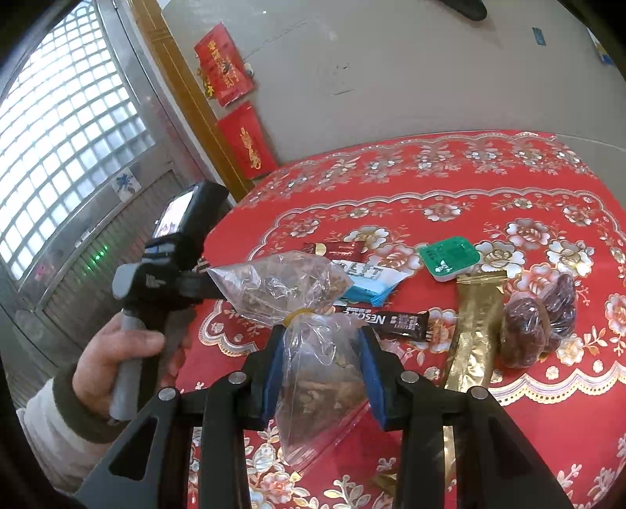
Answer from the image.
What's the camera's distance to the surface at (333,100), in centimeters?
That's 52.4 cm.
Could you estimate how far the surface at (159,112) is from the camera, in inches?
Depth: 21.1 in.
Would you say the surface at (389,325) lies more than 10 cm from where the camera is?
yes
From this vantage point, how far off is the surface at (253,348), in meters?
About 0.235 m.
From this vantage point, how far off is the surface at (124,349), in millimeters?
About 110 mm from the camera.
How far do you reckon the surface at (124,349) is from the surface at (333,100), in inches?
It comes to 26.4 in.
